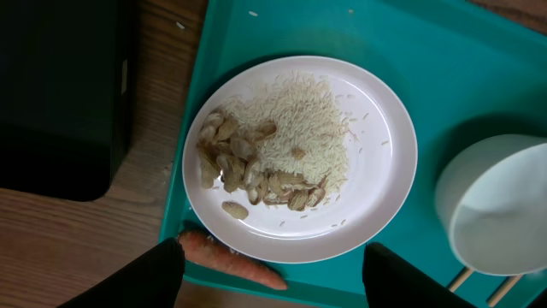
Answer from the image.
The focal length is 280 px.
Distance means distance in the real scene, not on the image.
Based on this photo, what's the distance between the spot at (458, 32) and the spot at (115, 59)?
232 millimeters

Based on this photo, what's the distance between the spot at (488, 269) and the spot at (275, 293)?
200 millimeters

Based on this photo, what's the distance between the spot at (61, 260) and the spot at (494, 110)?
428 millimeters

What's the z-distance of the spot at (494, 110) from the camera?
227 millimeters

